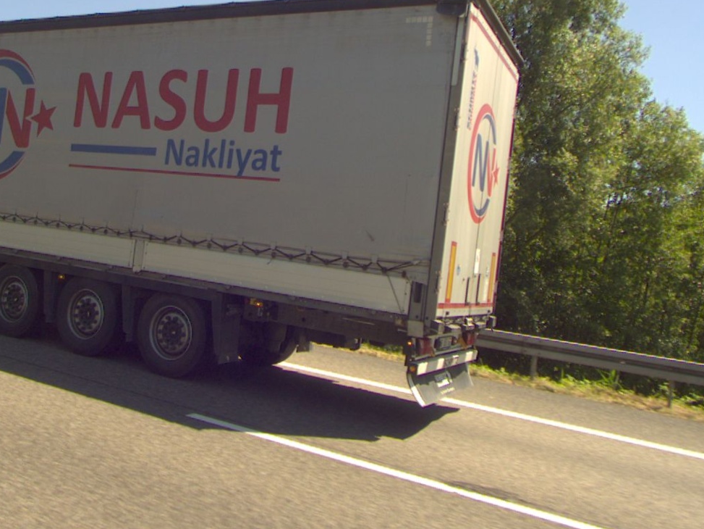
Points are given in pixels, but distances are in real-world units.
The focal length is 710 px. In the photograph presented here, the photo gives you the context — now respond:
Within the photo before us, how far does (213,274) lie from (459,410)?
338 centimetres

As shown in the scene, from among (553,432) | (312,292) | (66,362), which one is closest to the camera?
(312,292)

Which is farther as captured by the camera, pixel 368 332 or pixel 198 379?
pixel 198 379

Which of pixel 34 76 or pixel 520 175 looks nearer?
pixel 520 175

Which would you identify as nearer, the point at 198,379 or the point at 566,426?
the point at 198,379

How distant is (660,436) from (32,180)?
830 cm

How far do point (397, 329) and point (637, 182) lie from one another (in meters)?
24.0

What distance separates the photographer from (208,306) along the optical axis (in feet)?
25.9

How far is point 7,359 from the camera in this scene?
24.4 ft

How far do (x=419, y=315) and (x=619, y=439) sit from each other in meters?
3.33

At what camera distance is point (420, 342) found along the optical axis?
7212mm

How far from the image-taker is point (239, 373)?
759 centimetres

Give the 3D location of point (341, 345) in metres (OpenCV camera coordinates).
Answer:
(-0.16, 0.97, 8.99)

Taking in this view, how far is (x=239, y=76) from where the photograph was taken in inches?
299

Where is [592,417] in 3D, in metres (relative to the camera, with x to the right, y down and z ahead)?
(3.02, 1.88, 9.80)

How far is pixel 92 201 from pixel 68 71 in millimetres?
1666

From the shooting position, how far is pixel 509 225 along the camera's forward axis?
256 inches

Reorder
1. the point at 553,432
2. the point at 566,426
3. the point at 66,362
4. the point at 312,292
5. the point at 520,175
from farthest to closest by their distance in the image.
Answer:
the point at 566,426, the point at 553,432, the point at 66,362, the point at 312,292, the point at 520,175

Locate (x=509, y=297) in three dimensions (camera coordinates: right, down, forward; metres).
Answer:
(1.32, 0.27, 6.43)

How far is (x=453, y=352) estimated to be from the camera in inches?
276

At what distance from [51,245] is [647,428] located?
7.77 metres

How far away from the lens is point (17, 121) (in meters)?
8.86

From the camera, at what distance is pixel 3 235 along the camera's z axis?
8862 millimetres
